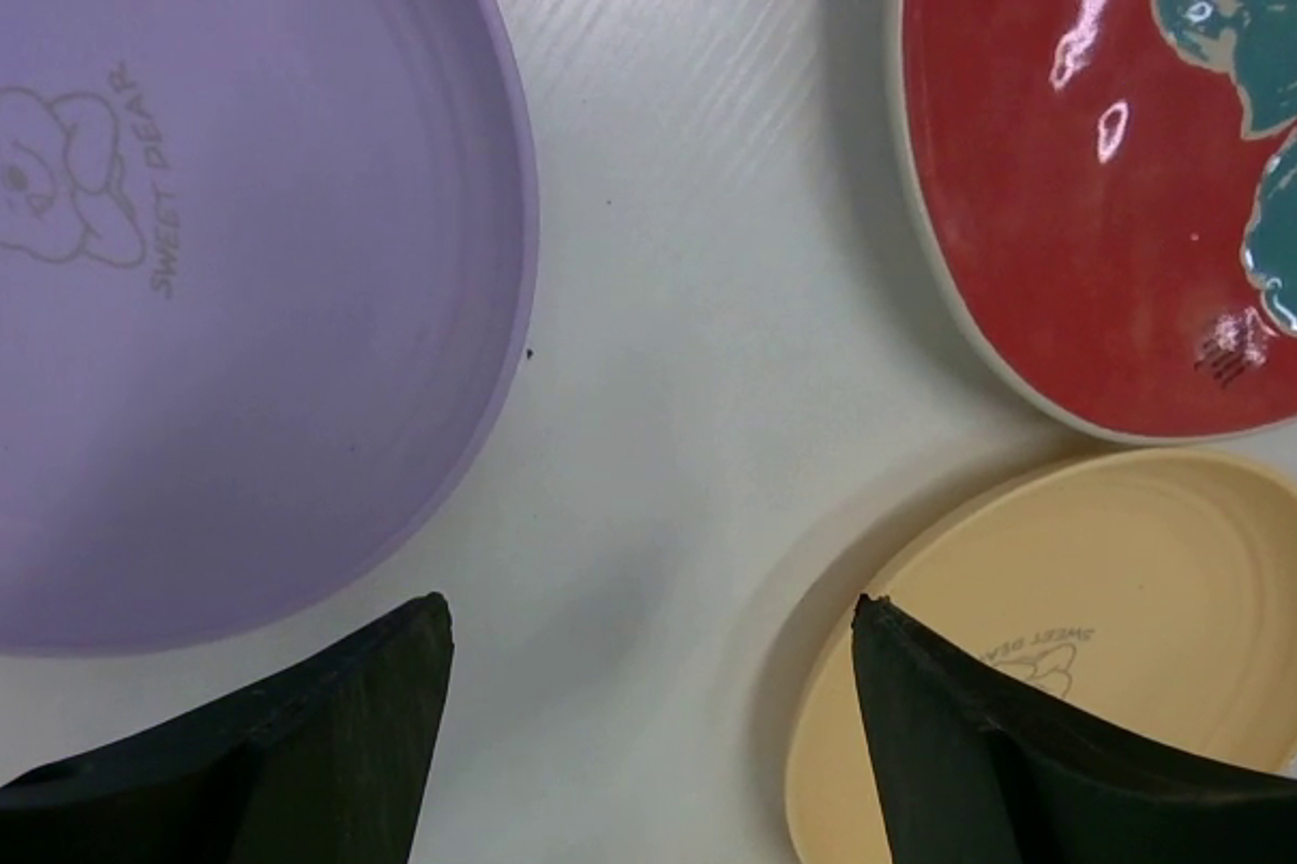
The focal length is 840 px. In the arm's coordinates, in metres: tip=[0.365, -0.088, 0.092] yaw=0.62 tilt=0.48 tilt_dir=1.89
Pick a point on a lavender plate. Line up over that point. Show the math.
Lavender plate: at (266, 202)
Where the gripper would land: (612, 459)
Offset right in the picture ≈ -0.074 m
Offset up in the picture ≈ 0.066 m
Picture right, in the arm's axes = (cos(yaw), sin(yaw)) = (cos(0.62), sin(0.62)) = (0.814, 0.581)
Picture up, in the arm's axes = (-sin(yaw), cos(yaw)) = (-0.581, 0.814)
Move = offset right × picture right + offset up × picture up = -0.074 × (0.814, 0.581) + 0.066 × (-0.581, 0.814) = (-0.099, 0.011) m
Goal = tip + move = (0.365, -0.088) + (-0.099, 0.011) = (0.266, -0.077) m
Length of the move = √((-0.099)² + 0.011²) = 0.100 m
Lined up to begin with (within 0.02 m)? 0.100 ≥ 0.02, so no
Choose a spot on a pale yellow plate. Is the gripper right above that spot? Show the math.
Pale yellow plate: at (1163, 588)
Where the gripper would land: (612, 459)
Offset right in the picture ≈ 0.187 m
Offset up in the picture ≈ -0.061 m
Picture right, in the arm's axes = (cos(yaw), sin(yaw)) = (cos(0.62), sin(0.62)) = (0.814, 0.581)
Picture up, in the arm's axes = (-sin(yaw), cos(yaw)) = (-0.581, 0.814)
Move = offset right × picture right + offset up × picture up = 0.187 × (0.814, 0.581) + (-0.061) × (-0.581, 0.814) = (0.188, 0.059) m
Goal = tip + move = (0.365, -0.088) + (0.188, 0.059) = (0.553, -0.029) m
Length of the move = √(0.188² + 0.059²) = 0.197 m
Lined up (within 0.02 m)? 0.197 ≥ 0.02, so no
